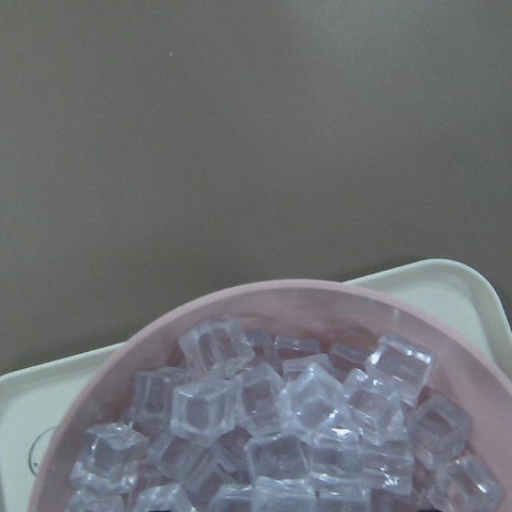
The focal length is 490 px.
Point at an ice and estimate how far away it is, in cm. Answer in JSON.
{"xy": [105, 468], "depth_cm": 20.6}
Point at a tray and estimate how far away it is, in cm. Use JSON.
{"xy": [8, 429], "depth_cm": 28.7}
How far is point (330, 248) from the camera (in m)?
0.299
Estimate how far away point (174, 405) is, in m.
0.214
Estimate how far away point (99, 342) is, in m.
0.295
